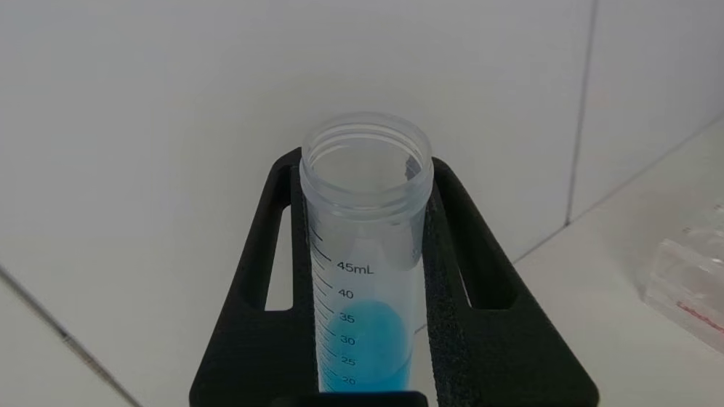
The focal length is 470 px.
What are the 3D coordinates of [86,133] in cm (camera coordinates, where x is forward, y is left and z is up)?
(19.0, 11.8, 3.0)

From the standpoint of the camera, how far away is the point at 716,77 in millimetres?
522

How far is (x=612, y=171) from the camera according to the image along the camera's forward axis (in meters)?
0.491

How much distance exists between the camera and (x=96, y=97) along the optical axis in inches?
7.30

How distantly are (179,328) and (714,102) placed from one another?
1.981ft

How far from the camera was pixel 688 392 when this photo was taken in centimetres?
36.5

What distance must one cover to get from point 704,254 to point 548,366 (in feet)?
1.170

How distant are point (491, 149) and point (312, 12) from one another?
19.1 cm

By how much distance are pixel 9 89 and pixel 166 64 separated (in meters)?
0.060

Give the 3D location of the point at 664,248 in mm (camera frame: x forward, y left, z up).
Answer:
(383, -233, -34)

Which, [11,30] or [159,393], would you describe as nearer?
[11,30]

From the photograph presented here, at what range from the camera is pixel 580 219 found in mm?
495

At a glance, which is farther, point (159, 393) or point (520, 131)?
point (520, 131)

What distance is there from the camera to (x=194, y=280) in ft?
0.860

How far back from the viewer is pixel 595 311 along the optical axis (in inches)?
16.68

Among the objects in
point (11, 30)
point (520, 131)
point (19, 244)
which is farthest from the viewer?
point (520, 131)

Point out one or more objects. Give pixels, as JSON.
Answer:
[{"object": "tube", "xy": [364, 264]}]

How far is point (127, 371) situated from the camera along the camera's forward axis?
268 mm
